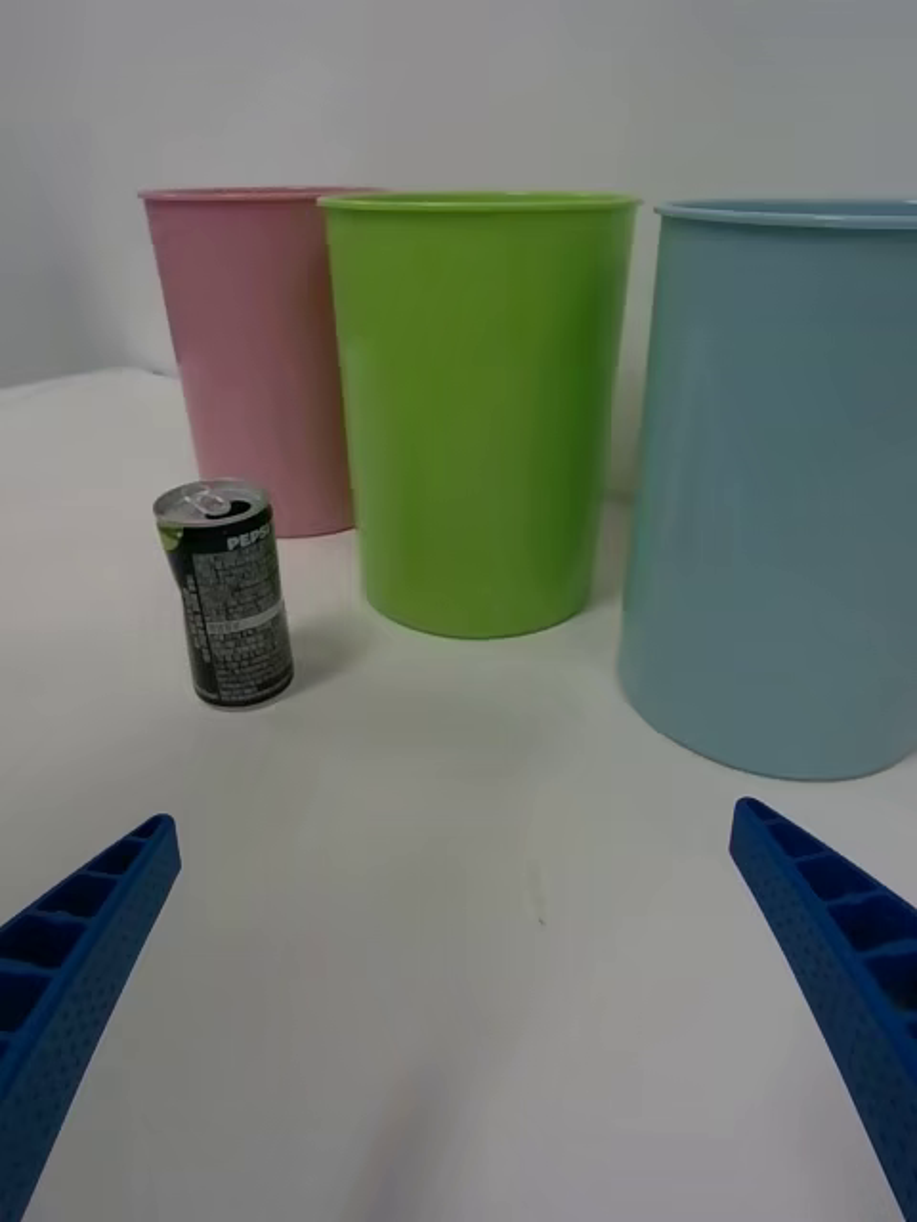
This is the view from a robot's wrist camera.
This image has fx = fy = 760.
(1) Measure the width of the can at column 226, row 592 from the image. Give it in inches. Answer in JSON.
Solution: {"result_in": 1.8}
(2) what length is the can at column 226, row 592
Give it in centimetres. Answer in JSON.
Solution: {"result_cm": 11.3}
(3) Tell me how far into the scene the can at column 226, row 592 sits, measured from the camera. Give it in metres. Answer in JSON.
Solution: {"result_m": 0.341}
